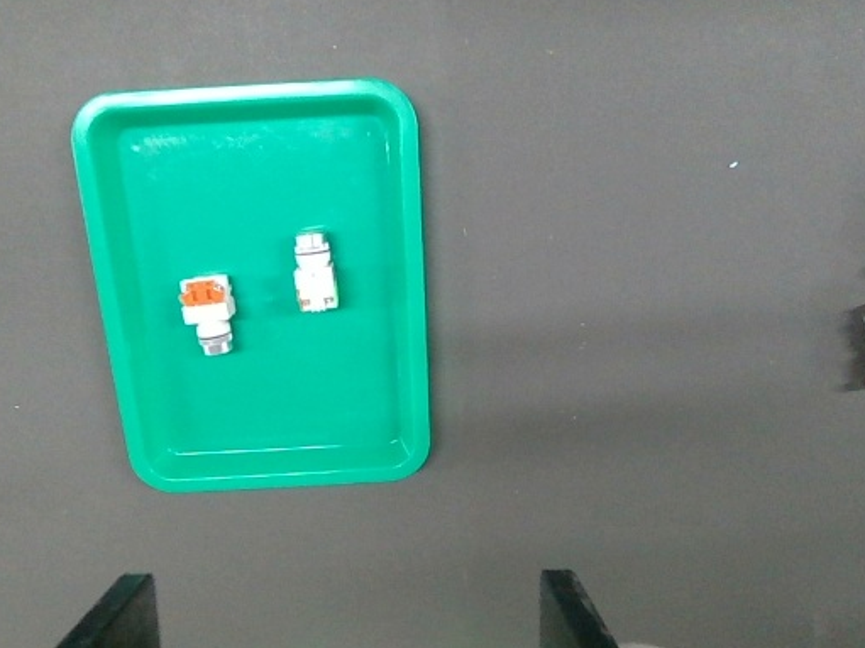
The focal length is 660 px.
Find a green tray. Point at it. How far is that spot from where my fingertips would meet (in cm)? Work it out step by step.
Where the fingertips would meet: at (351, 615), depth: about 16.4 cm
Green tray: at (202, 181), depth: about 53.1 cm
Forward = object depth - fingertip depth = 53.1 - 16.4 = 36.7 cm
Right of the fingertips: about -14.4 cm
Down from the fingertips: about -21.3 cm
Total distance = sqrt(forward^2 + right^2 + down^2) = sqrt(36.7^2 + (-14.4)^2 + (-21.3)^2) = 44.8 cm
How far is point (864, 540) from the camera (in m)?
0.643
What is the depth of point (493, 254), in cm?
55.4
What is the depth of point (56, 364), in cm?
57.4
